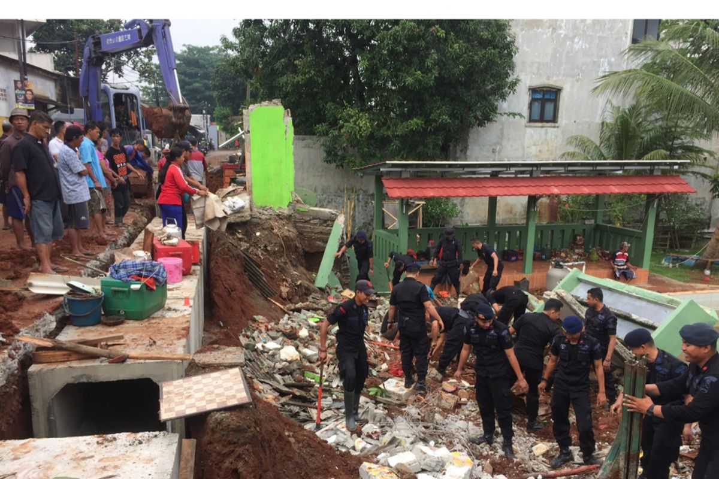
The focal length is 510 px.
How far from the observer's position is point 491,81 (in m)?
17.1

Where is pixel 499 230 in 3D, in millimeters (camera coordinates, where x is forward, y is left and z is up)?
(13266, -3638, 226)

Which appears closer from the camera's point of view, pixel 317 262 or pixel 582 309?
pixel 582 309

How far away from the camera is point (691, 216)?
61.7 feet

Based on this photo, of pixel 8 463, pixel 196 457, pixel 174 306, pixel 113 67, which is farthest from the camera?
pixel 113 67

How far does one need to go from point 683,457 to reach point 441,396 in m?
2.78

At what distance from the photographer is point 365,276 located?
39.3 ft

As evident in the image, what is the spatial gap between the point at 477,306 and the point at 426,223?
1253 cm

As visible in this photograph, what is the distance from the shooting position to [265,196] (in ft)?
40.2

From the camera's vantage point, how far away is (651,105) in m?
15.6

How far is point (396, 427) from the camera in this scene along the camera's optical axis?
19.6 feet

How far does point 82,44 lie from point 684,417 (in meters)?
31.8

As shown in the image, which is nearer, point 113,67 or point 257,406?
point 257,406

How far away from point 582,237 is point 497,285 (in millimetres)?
4034

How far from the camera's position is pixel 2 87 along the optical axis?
16703 millimetres

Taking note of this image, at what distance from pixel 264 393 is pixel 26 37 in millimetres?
22089

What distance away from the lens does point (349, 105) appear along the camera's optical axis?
55.4 feet

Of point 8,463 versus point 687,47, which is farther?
point 687,47

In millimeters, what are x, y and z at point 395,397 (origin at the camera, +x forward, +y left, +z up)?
(6852, -479, -2128)

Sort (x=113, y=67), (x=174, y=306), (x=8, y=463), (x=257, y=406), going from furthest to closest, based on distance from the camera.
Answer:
1. (x=113, y=67)
2. (x=174, y=306)
3. (x=257, y=406)
4. (x=8, y=463)

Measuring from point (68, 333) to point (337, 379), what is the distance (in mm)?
3634

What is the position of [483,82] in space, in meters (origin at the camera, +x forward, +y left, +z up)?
(17.05, -4.15, 5.24)

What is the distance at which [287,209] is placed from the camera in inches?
502
